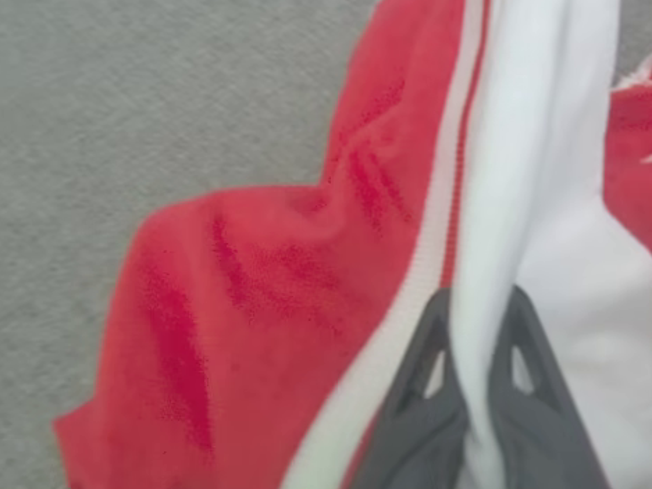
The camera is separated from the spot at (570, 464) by 66 millimetres.
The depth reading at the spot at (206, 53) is 245 millimetres.
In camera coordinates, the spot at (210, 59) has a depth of 243 millimetres.
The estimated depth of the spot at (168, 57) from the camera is 247 millimetres.
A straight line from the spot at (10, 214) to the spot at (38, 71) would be 60 millimetres long.
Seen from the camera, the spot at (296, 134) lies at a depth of 220 millimetres.
